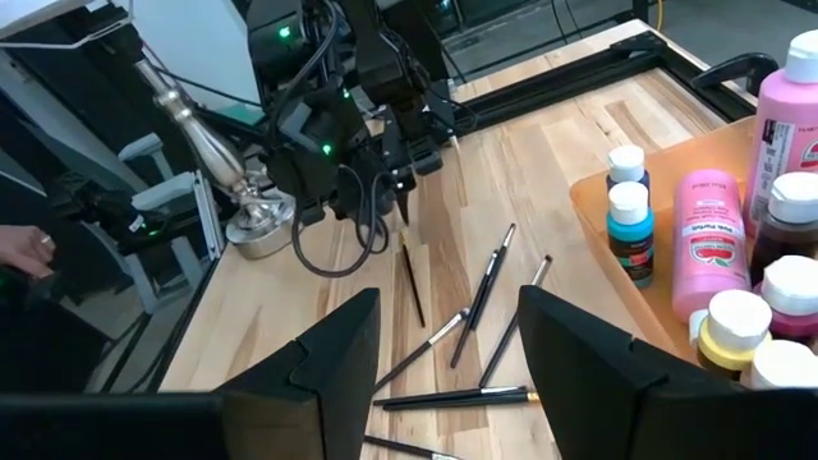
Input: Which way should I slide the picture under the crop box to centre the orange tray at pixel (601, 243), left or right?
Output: left
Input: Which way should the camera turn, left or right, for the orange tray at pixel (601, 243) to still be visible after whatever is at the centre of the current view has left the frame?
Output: right
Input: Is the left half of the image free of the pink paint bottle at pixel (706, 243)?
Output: yes
